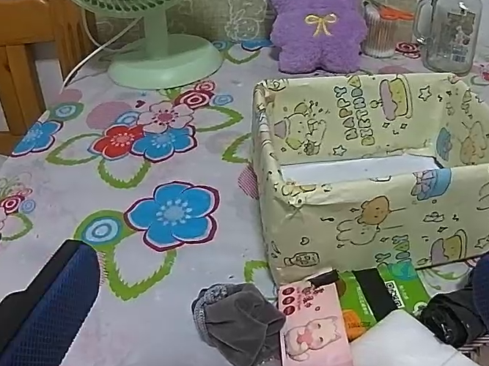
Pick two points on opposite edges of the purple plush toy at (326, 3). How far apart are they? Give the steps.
Actual size ≈ 12.5 cm
Endpoints: (275, 7), (359, 1)
Size in pixels = √((359 − 275)² + (7 − 1)²) = 84 px
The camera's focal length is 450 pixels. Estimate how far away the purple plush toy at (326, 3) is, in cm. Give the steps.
Distance = focal length × actual size / size in pixels = 450 × 12.5 / 84 = 67.0 cm
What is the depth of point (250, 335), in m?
0.250
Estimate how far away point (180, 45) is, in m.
0.685
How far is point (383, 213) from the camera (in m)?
0.281
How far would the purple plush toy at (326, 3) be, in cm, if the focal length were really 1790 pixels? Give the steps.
Distance = focal length × actual size / size in pixels = 1790 × 12.5 / 84 = 266.4 cm
